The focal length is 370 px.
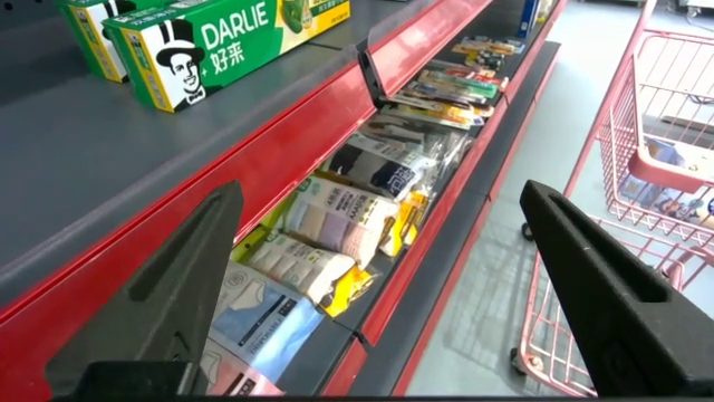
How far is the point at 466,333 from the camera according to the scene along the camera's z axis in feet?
3.704

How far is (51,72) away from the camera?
0.862ft

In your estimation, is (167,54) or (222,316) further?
(222,316)

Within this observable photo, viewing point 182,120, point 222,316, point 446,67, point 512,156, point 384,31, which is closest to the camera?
point 182,120

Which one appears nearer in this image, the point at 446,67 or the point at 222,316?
the point at 222,316

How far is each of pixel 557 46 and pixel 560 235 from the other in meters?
2.696

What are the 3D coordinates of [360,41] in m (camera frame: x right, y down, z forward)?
(0.003, -0.122, 0.270)

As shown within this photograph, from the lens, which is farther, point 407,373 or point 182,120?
point 407,373

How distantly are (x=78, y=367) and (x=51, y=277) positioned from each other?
3.65 inches

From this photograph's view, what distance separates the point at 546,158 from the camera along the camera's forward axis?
173.0 centimetres

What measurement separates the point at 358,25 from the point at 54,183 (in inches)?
9.41

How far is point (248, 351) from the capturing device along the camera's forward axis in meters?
0.516

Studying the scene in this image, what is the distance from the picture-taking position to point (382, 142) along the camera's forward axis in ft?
2.523

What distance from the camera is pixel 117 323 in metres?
0.074

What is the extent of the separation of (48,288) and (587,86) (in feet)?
8.800

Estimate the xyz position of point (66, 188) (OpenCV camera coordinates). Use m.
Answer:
(-0.130, -0.009, 0.164)

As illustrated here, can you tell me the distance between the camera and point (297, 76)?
0.235m

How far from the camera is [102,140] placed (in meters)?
0.194

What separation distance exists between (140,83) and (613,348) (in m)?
0.249

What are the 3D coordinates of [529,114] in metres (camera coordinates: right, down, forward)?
(0.819, -0.443, 1.747)

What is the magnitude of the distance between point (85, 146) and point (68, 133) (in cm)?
2.2

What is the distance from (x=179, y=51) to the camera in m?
0.202

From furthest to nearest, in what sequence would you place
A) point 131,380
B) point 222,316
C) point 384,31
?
1. point 222,316
2. point 384,31
3. point 131,380
